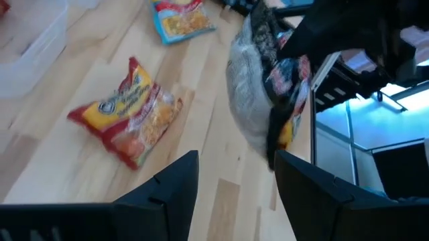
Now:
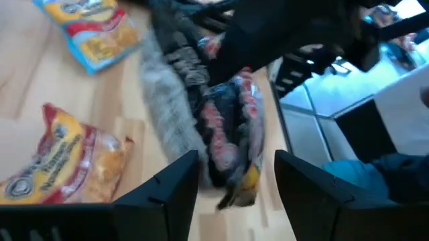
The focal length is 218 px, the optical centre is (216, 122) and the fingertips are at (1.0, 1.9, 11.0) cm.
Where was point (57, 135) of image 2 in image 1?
[134, 80]
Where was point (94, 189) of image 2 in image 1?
[148, 128]
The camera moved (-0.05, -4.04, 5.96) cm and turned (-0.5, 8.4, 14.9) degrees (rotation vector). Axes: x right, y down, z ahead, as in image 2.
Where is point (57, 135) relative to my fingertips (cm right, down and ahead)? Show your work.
Same point in image 1: (134, 80)
Lens distortion: small
Without the rotation = (134, 80) rotated by (0.5, -8.4, -14.9) degrees = (86, 103)
Parallax in y = 103 - 135 = -32 px
Pixels from centre = 103 - 122 = -19 px
Depth = (focal length · move down - pixels from centre · move ahead) / parallax = (218 · (-4.04) - (-19) · 5.96) / (-32) = (-880.72 - (-113.24)) / (-32) = -767.48 / (-32) = 24.0 cm
Right of the camera ≈ -17.8 cm
Down from the camera ≈ 1.4 cm
From the fingertips = (right, down, depth) - fingertips = (-17.8, 1.4, 24.0) - (1.0, 1.9, 11.0) = (-18.8, -0.5, 13.0) cm
Between the fingers? no
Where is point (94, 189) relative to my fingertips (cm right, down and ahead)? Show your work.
Same point in image 1: (148, 128)
Lens distortion: small
Without the rotation = (148, 128) rotated by (0.5, -8.4, -14.9) degrees = (115, 149)
Parallax in y = 149 - 189 = -40 px
Pixels from centre = 149 - 122 = 27 px
Depth = (focal length · move down - pixels from centre · move ahead) / parallax = (218 · (-4.04) - 27 · 5.96) / (-40) = (-880.72 - 160.92) / (-40) = -1041.64 / (-40) = 26.0 cm
Right of the camera ≈ -14.7 cm
Down from the camera ≈ 8.1 cm
From the fingertips = (right, down, depth) - fingertips = (-14.7, 8.1, 26.0) - (1.0, 1.9, 11.0) = (-15.7, 6.2, 15.0) cm
Between the fingers? no
